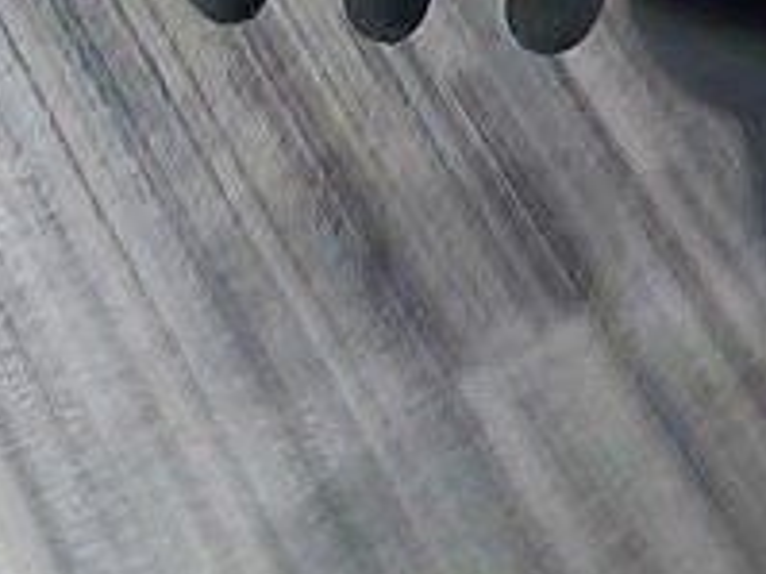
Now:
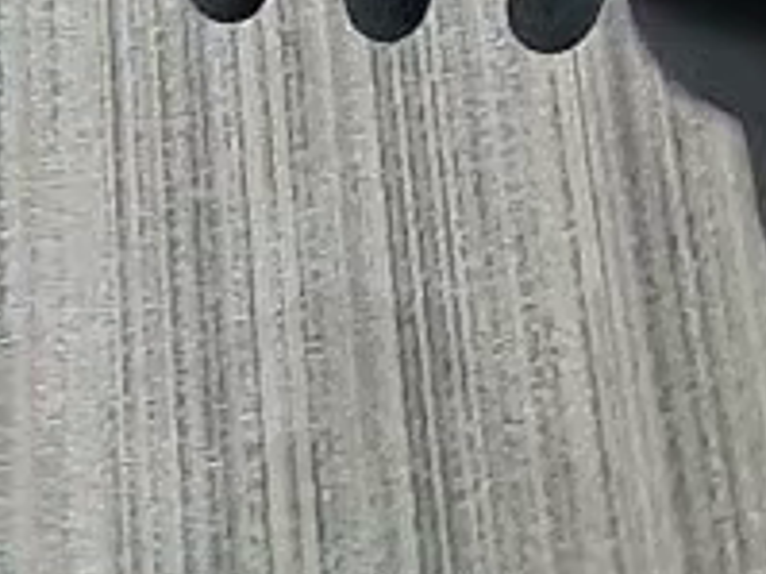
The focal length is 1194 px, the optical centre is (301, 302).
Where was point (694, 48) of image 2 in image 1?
on the gripper
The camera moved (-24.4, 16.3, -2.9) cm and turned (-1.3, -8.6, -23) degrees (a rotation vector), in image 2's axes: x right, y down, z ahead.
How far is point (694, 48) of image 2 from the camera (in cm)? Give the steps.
In image 1: it moves with the camera, so can't triangulate
Depth by eye ≈ 6.8 cm
